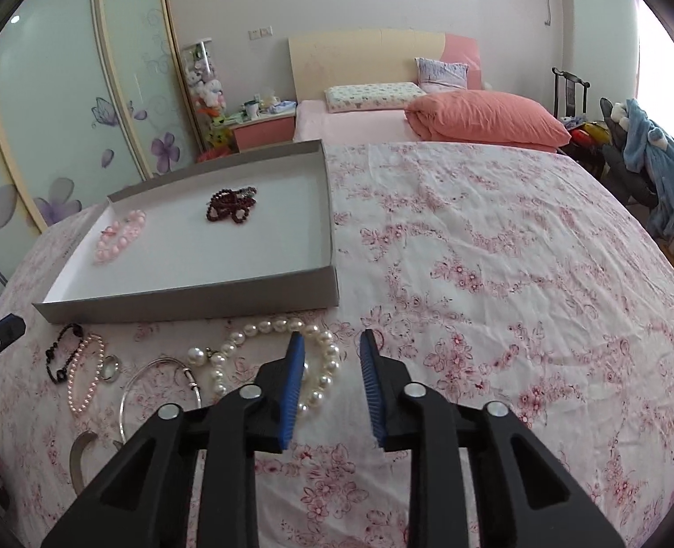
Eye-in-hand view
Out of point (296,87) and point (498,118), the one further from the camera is point (296,87).
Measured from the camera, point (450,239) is 7.9 in away.
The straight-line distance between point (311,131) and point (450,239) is 51.8 in.
